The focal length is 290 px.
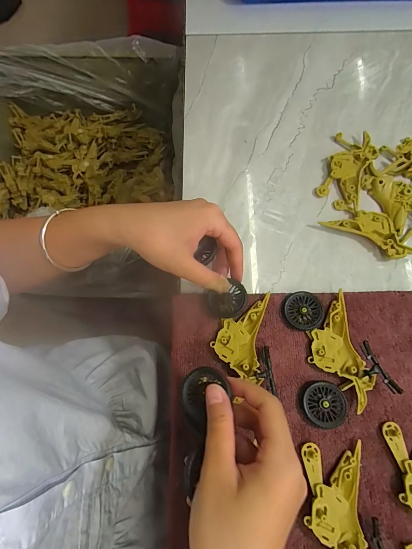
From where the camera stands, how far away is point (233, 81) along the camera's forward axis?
0.388 metres

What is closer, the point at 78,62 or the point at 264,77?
the point at 264,77

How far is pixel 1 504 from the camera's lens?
6.57 inches

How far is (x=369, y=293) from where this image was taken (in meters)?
0.291

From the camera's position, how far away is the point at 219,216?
24.7 cm

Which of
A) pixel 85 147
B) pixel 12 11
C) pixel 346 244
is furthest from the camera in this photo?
pixel 12 11

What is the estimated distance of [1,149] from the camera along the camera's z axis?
1.964 ft

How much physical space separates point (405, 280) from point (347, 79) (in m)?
0.285

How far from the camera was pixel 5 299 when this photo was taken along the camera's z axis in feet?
0.844

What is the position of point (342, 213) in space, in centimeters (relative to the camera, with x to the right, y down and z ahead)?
(15.2, -6.8, 32.5)

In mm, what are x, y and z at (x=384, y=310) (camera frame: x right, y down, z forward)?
(174, 35, 284)

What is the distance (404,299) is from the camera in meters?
0.286

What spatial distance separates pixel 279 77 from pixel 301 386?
38.7 centimetres

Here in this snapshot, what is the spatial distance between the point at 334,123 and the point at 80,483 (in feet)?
1.562

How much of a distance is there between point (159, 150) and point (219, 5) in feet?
0.966

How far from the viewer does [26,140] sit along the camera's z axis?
0.644 meters

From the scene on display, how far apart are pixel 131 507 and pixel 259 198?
0.367m

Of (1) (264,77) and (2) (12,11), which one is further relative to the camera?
(2) (12,11)

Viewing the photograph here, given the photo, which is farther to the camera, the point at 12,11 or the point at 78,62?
the point at 12,11

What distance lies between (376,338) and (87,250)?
27.9 cm

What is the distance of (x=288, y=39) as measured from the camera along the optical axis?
41.3 centimetres

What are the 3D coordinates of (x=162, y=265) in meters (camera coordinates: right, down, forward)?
(-0.036, -0.007, 0.243)

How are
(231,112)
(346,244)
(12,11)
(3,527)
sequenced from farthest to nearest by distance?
(12,11), (231,112), (346,244), (3,527)
